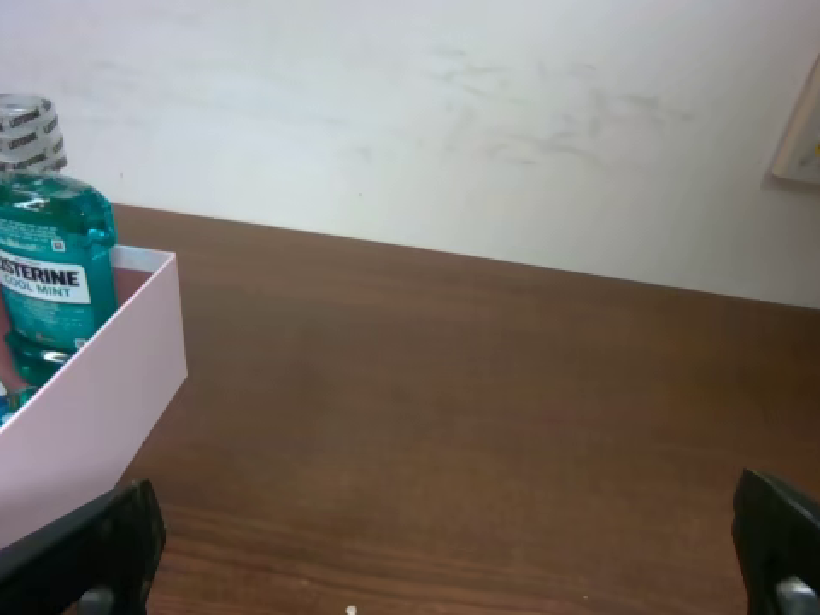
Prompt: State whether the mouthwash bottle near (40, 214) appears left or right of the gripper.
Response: left

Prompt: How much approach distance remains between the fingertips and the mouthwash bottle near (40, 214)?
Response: 8.0 inches

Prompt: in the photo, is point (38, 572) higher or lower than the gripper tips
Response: lower

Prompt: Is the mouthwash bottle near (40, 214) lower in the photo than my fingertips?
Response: no

